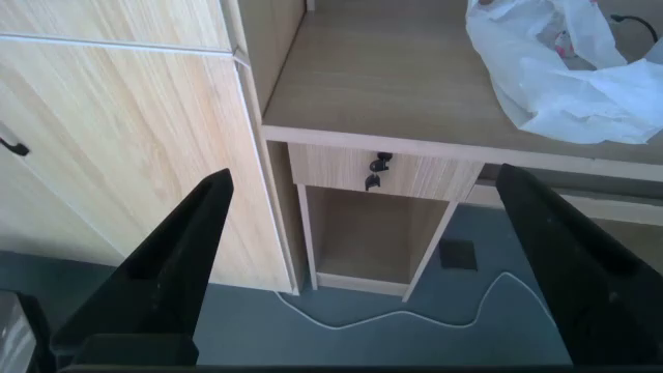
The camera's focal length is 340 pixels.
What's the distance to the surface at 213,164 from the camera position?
20.0 in.
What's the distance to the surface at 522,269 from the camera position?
41.4 in.
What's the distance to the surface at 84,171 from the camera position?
22.2 in.
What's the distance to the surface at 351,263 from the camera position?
36.2 in.
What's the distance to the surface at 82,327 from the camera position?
2.8 in.
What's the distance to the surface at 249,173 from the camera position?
20.4 in.
